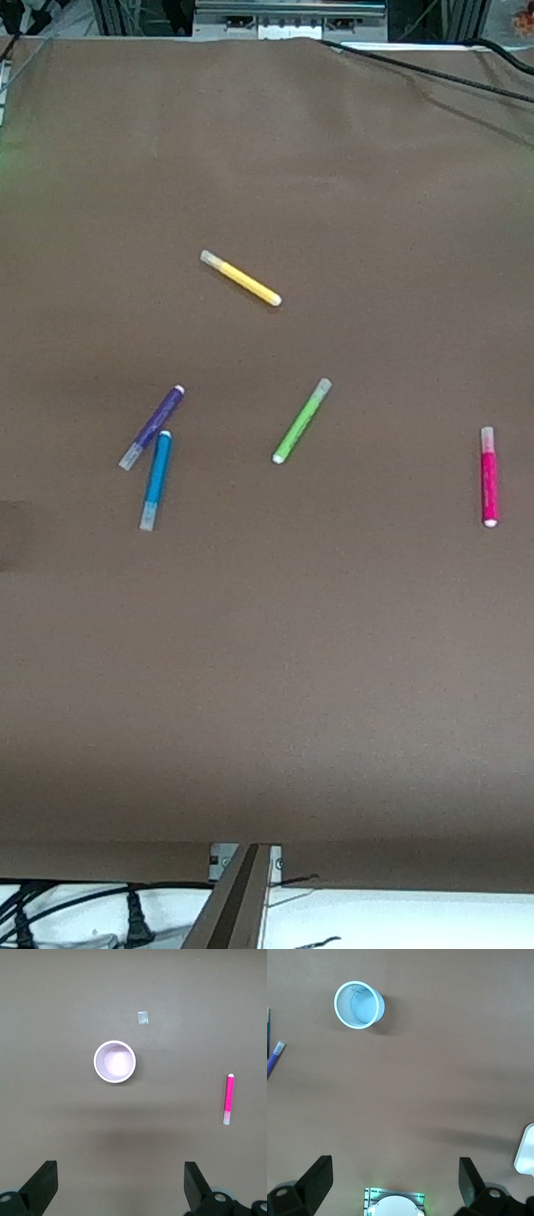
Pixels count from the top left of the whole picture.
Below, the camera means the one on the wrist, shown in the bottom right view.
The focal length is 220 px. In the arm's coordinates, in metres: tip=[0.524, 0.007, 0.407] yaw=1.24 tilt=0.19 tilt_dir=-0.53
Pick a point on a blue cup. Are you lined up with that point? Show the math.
Blue cup: pixel (358, 1004)
Going straight down, the gripper lands at: (412, 1059)
Gap right in the image ~ -0.126 m
Gap up in the image ~ 0.136 m
Image right, in the arm's axes = (cos(yaw), sin(yaw)) = (cos(1.24), sin(1.24)) = (0.325, 0.946)
Image up, in the arm's axes = (-sin(yaw), cos(yaw)) = (-0.946, 0.325)
Move = gap right * image right + gap up * image up = -0.126 * (0.325, 0.946) + 0.136 * (-0.946, 0.325) = (-0.170, -0.075) m
New position = tip + move = (0.524, 0.007) + (-0.170, -0.075) = (0.354, -0.068) m
Length of the move = sqrt((-0.170)**2 + (-0.075)**2) = 0.186 m
Lined up (within 0.02 m)? 0.186 >= 0.02, so no
